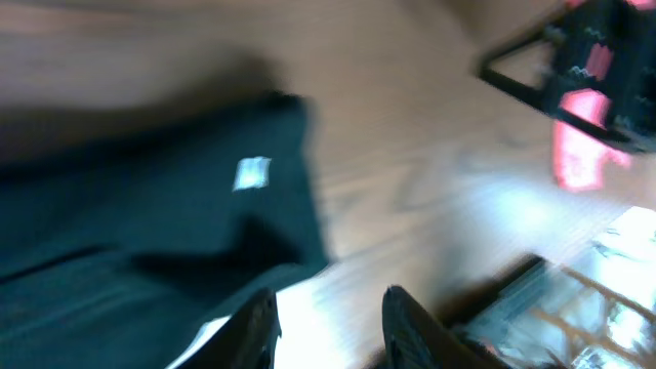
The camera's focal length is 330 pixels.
The vertical direction in the picture that takes the black fabric @ (141, 249) to the white logo @ (251, 178) is up.
The white logo @ (251, 178) is out of line with the gripper, and to fix that it must be moved in the image to the right.
Moving the black fabric @ (141, 249) over to the white logo @ (251, 178) requires a horizontal shift in the frame to the right.
